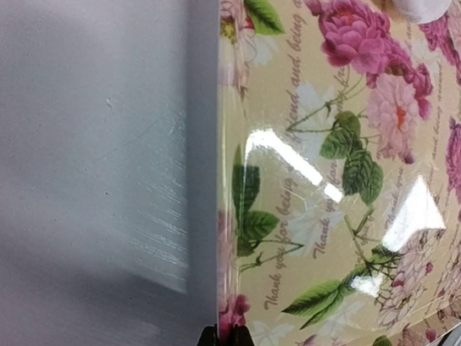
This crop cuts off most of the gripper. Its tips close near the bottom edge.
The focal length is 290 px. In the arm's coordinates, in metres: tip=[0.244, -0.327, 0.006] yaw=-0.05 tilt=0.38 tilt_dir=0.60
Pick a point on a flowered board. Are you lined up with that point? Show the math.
Flowered board: pixel (363, 130)
Spot straight below the gripper: (223, 323)
Error right in the image ≈ 0.051 m
Error up in the image ≈ 0.071 m
Image right, in the arm's axes = (cos(yaw), sin(yaw)) = (cos(-0.05), sin(-0.05)) = (0.999, -0.050)
Image up, in the arm's axes = (-sin(yaw), cos(yaw)) = (0.050, 0.999)
Move = error right × image right + error up × image up = 0.051 × (0.999, -0.050) + 0.071 × (0.050, 0.999) = (0.054, 0.068) m
Target = tip + move = (0.244, -0.327) + (0.054, 0.068) = (0.298, -0.259) m
Distance to move = √(0.054² + 0.068²) = 0.087 m
Lined up (within 0.02 m)? 0.087 ≥ 0.02, so no
